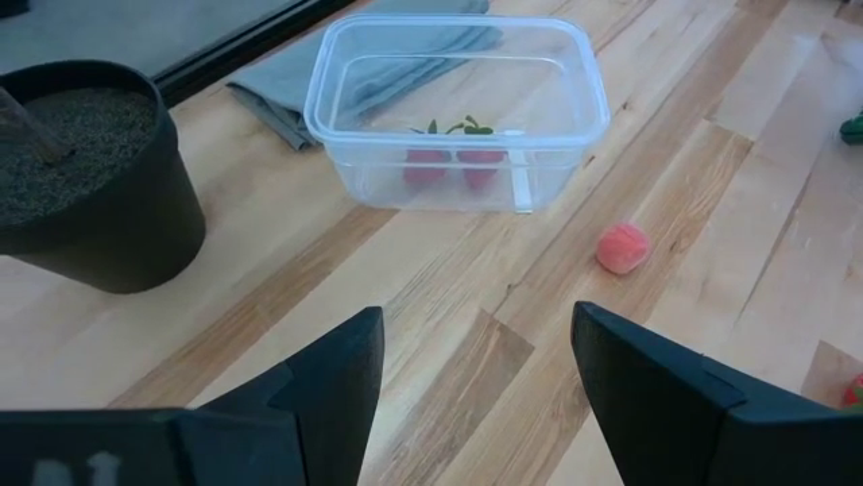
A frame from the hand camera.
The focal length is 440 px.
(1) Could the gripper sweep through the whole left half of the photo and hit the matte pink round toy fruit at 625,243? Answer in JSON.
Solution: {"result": "no"}
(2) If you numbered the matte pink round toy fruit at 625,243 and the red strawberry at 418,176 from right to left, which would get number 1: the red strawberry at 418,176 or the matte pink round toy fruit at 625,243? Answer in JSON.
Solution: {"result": "the matte pink round toy fruit"}
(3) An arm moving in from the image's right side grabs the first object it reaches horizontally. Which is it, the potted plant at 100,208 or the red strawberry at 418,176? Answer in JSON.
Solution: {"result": "the red strawberry"}
